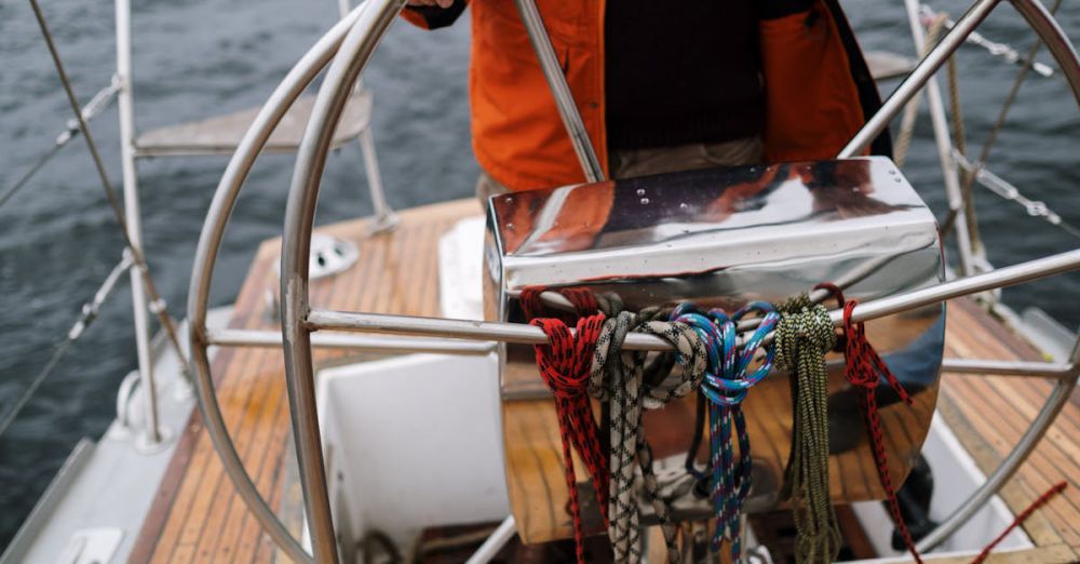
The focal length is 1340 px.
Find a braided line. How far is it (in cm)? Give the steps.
Location: (629, 412)
Endpoints: (631, 561), (646, 310)
Apparent size = sqrt((646 - 631)^2 + (561 - 310)^2) = 251 px
Actual size ≈ 22.7 cm
Distance = focal length * actual size / apparent size = 1340 * 22.7 / 251 = 121.2 cm
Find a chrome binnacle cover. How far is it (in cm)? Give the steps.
Location: (727, 273)
Endpoints: (490, 319), (941, 280)
Apparent size = sqrt((941 - 490)^2 + (319 - 280)^2) = 453 px
Actual size ≈ 42.2 cm
Distance = focal length * actual size / apparent size = 1340 * 42.2 / 453 = 124.8 cm
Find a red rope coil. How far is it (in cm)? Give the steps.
Location: (576, 406)
Endpoints: (561, 320), (584, 560)
Apparent size = sqrt((584 - 561)^2 + (560 - 320)^2) = 241 px
Actual size ≈ 21.3 cm
Distance = focal length * actual size / apparent size = 1340 * 21.3 / 241 = 118.4 cm
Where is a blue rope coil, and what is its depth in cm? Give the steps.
Location: (728, 407)
Endpoints: (730, 314), (732, 559)
Apparent size = sqrt((732 - 730)^2 + (559 - 314)^2) = 245 px
Actual size ≈ 21.9 cm
Distance = focal length * actual size / apparent size = 1340 * 21.9 / 245 = 119.8 cm
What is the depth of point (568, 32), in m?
1.452
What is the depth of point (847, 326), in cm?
119.8
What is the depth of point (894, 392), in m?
1.284
